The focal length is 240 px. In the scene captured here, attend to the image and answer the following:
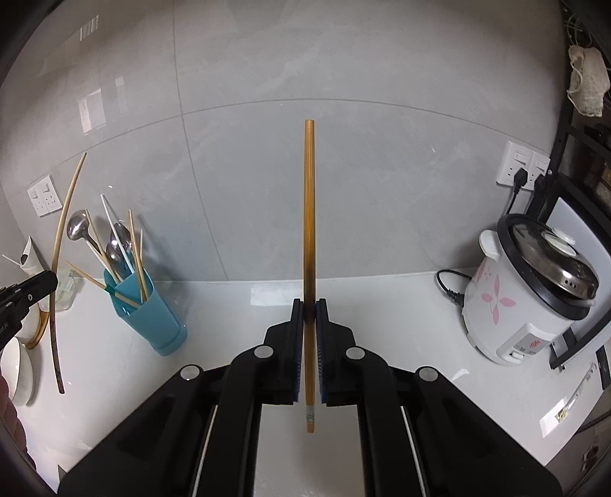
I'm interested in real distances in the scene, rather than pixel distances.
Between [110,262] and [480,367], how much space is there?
2.376ft

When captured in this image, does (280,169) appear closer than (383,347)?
Yes

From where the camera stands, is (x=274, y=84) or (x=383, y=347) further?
(x=383, y=347)

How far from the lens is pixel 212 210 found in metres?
0.36

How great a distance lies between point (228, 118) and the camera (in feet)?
0.86

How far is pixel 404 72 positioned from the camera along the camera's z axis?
22.4 cm

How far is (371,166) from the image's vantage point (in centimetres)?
32.2

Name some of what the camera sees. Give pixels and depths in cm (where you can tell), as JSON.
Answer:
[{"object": "darker brown chopstick", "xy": [309, 214], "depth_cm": 11.7}, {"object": "rice cooker", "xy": [535, 298]}]

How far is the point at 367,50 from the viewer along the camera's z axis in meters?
0.21

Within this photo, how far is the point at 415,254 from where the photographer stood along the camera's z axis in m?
0.45

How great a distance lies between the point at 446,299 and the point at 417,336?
4.71 inches

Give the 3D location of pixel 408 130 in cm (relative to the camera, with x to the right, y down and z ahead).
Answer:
(13.6, -16.6, 28.2)

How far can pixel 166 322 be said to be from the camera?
32.7 centimetres

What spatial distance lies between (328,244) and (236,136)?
0.789ft

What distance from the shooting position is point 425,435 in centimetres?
4.6

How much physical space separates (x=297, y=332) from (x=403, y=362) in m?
0.34

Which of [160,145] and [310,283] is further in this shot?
[160,145]

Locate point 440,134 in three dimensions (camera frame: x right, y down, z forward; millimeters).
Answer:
(191, -170, 281)
